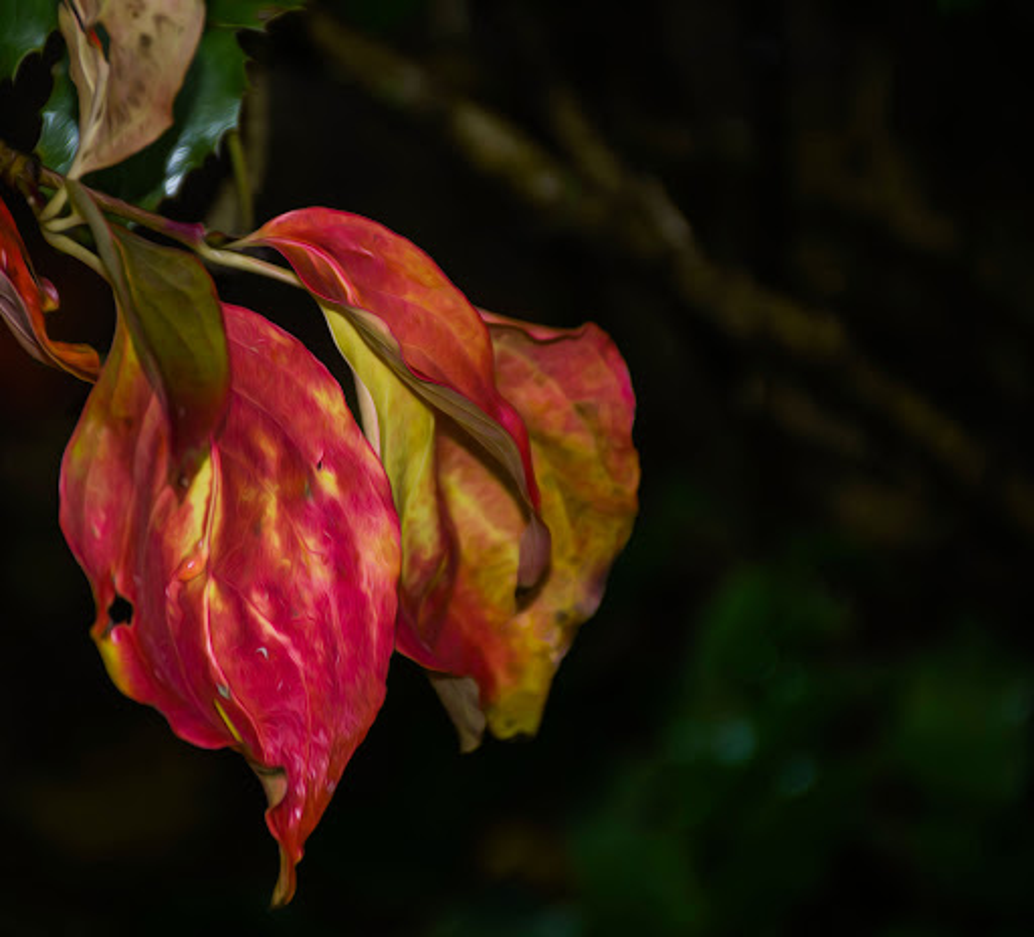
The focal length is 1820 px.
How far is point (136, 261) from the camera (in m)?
0.25
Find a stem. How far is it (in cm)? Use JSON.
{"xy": [75, 251], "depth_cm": 27.4}
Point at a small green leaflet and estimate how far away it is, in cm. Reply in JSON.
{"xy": [168, 330], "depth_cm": 24.5}
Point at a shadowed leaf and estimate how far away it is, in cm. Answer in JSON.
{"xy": [572, 511], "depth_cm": 31.0}
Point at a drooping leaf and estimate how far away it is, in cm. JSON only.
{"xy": [243, 566], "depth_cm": 27.3}
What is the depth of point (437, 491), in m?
0.30
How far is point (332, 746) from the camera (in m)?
0.27
